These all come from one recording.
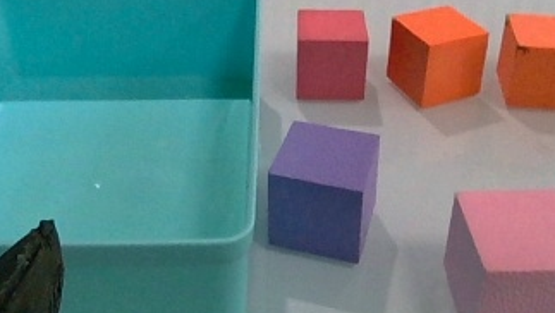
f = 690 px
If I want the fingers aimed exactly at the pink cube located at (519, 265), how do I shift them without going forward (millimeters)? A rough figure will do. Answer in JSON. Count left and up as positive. {"left_mm": -123, "up_mm": -188}
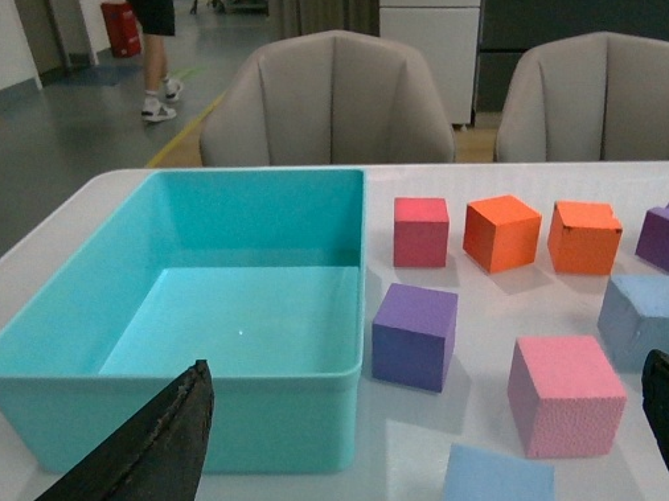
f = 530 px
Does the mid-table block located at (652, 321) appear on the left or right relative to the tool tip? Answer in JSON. {"answer": "right"}
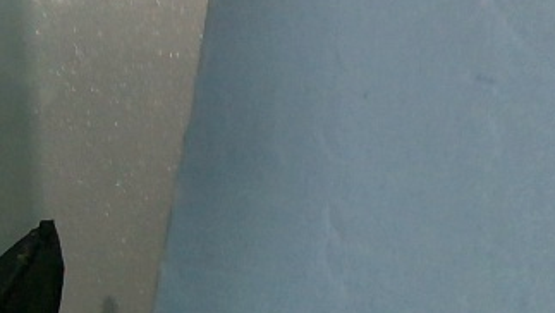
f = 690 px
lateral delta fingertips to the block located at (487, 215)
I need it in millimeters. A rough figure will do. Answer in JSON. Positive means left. {"left_mm": -12}
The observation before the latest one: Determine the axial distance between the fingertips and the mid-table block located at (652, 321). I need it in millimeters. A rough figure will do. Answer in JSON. {"answer_mm": 254}
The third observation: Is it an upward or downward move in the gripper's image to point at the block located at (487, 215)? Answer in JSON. {"answer": "up"}
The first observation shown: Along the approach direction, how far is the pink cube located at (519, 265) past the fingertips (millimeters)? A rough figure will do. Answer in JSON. {"answer_mm": 173}
